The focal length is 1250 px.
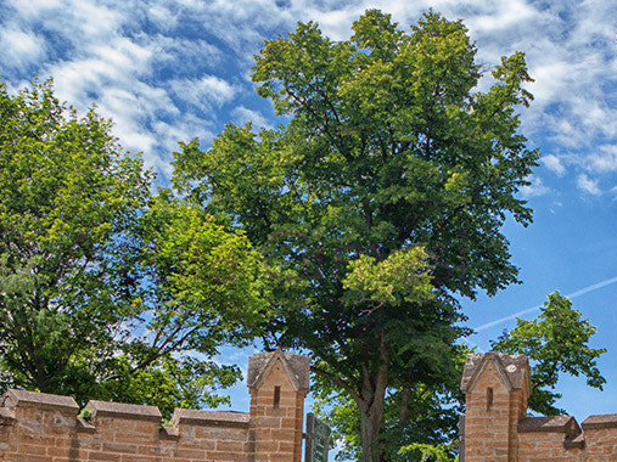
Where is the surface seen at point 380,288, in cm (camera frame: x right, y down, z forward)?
(173, 140, 3009)

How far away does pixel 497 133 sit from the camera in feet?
111

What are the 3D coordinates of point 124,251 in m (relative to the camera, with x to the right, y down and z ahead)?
(-4.43, 0.50, 30.49)

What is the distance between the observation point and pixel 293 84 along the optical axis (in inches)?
1364

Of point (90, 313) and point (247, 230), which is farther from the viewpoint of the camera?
point (247, 230)

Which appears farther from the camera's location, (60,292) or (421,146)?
(421,146)

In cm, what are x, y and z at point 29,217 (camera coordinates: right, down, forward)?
(-633, -30, 2892)

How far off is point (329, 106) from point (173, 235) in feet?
23.0

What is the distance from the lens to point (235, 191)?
33.7 metres

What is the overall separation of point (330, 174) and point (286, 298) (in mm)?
4035

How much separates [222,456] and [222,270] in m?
11.0

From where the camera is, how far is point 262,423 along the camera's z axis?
1863 cm

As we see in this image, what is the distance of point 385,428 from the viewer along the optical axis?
32.5m

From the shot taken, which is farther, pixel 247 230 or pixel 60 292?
pixel 247 230

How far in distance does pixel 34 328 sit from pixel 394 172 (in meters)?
10.8

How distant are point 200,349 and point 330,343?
4560 millimetres

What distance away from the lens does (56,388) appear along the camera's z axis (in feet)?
91.1

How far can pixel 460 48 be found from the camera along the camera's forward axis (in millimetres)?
33700

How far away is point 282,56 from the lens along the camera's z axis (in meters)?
34.4

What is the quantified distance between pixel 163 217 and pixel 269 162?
4.06 metres

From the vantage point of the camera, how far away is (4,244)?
29453mm
